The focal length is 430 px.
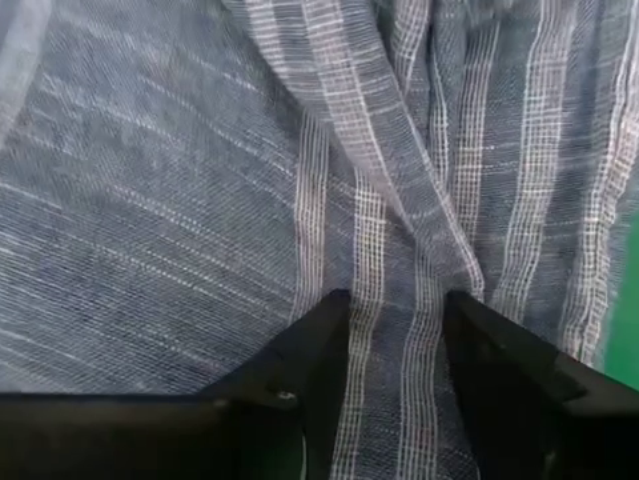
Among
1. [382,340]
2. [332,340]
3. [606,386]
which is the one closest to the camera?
[606,386]

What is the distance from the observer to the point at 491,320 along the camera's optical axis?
0.088m

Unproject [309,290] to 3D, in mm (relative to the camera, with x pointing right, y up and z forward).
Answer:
(-3, -14, 119)

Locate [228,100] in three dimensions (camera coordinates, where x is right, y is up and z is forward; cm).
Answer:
(-2.5, 3.9, 12.3)

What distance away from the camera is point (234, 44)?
0.403ft

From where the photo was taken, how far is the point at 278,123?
0.122 metres

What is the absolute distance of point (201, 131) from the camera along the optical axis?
4.84 inches

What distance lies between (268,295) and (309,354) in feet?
0.153

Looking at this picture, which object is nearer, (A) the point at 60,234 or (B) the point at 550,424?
(B) the point at 550,424

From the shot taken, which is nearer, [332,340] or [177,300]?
[332,340]

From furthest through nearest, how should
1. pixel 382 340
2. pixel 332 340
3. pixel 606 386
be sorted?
pixel 382 340
pixel 332 340
pixel 606 386

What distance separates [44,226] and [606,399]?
13.2 cm

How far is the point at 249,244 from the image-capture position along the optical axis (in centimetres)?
12.0

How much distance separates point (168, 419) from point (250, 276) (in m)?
0.083

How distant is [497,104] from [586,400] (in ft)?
0.264

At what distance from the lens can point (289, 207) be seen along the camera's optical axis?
0.121m

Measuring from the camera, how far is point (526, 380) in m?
0.066

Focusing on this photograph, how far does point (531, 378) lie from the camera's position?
0.213 feet

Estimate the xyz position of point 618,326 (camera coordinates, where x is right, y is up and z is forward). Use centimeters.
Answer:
(7.8, -2.2, 10.6)

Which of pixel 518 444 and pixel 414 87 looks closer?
pixel 518 444

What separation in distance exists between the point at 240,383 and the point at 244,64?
0.092 m

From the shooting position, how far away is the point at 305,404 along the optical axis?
62 millimetres
